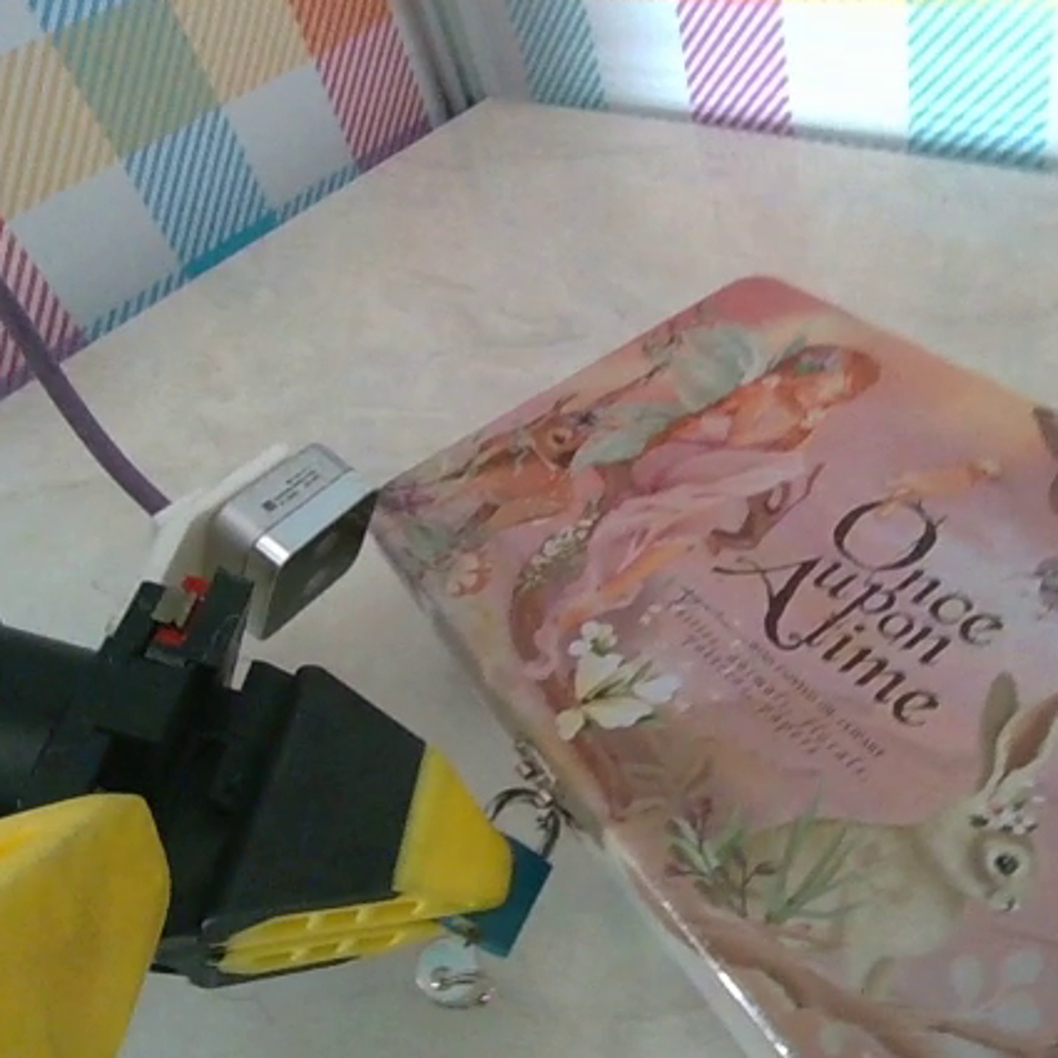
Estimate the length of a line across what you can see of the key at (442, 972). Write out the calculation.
Physical size: about 2.1 cm
Edge pixels: (416, 972), (484, 972)
Apparent size = 484 - 416 = 68 px
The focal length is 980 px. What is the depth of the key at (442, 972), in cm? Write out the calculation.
Distance = focal length * physical size / apparent size = 980 * 2.1 / 68 = 30.3 cm
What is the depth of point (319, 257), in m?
0.670
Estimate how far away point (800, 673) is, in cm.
24.3
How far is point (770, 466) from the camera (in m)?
0.298
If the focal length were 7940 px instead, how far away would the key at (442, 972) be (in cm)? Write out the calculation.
Distance = focal length * physical size / apparent size = 7940 * 2.1 / 68 = 245.2 cm
